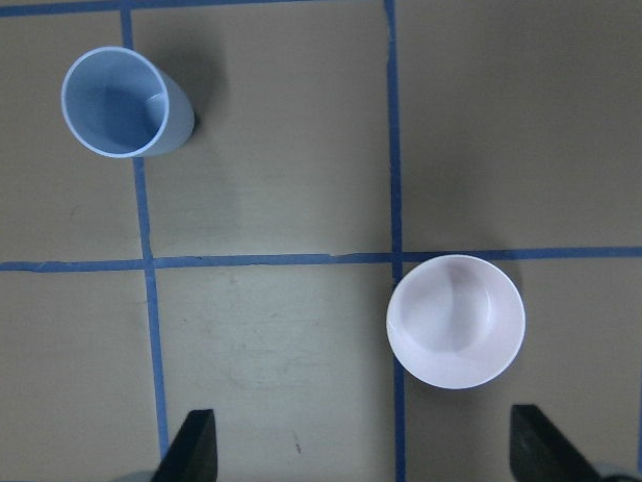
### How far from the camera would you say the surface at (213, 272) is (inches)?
Estimated at 16.8 inches.

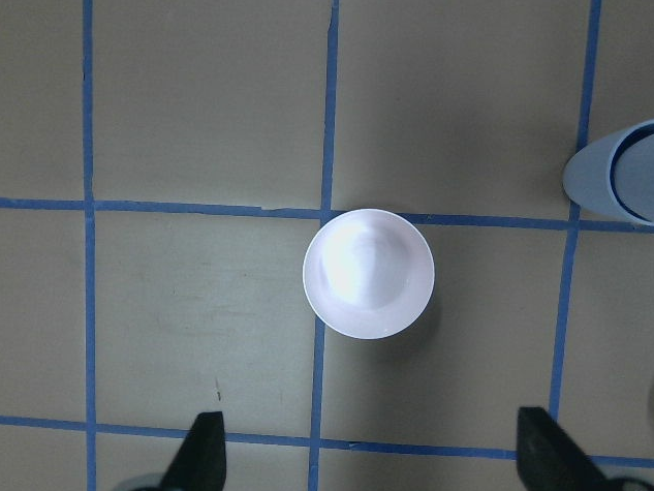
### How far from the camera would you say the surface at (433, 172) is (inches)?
Estimated at 18.0 inches.

